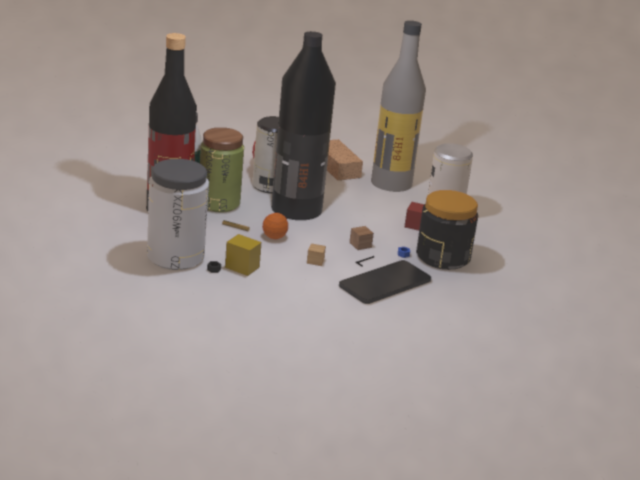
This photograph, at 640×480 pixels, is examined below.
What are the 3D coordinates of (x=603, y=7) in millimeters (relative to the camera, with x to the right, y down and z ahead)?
(790, -648, 3356)

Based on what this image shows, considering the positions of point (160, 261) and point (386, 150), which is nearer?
point (160, 261)

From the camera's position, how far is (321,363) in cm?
164.7

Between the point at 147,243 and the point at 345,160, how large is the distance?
0.476 metres

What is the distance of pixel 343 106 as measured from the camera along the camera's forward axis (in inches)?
98.56

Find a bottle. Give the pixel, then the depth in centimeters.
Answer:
(171, 111), 189.5 centimeters

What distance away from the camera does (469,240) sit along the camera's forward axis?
6.240ft

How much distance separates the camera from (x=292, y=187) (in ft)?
6.544

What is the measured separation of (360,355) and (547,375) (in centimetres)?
26.1

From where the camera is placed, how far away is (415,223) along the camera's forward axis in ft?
6.647

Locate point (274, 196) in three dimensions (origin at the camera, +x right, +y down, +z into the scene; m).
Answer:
(-0.077, -0.073, 2.029)

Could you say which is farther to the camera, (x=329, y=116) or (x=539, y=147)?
(x=539, y=147)

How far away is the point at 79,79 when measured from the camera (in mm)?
2498

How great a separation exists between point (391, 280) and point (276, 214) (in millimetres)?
224

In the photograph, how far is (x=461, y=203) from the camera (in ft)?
6.227

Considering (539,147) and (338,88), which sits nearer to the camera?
(539,147)

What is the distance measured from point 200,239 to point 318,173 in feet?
0.875

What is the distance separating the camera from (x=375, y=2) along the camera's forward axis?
3190 millimetres
